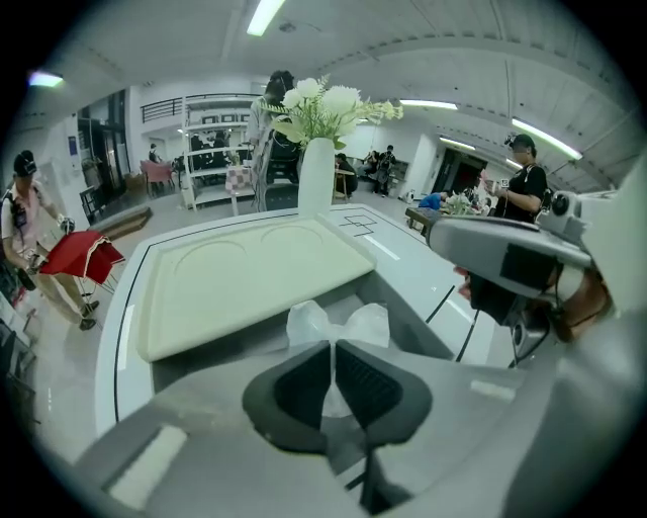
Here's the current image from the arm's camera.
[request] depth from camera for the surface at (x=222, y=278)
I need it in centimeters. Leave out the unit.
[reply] 12.9
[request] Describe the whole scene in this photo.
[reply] A gripper with dark fingers is held over a white table in a large, bright indoor room, near a pale tray-like piece and a vase of white flowers. Several people are around the room, including one on the left holding something red and one on the right in a dark top and cap. Shelves stand in the background, and long lights are fixed to the ceiling.
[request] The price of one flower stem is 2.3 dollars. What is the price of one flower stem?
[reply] 2.3 dollars
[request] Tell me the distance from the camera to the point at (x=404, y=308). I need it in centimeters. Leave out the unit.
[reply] 15.2
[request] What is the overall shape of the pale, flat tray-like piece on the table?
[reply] Rectangular with rounded corners
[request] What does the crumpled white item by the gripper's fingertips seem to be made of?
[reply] It seems to be made of thin plastic or paper.
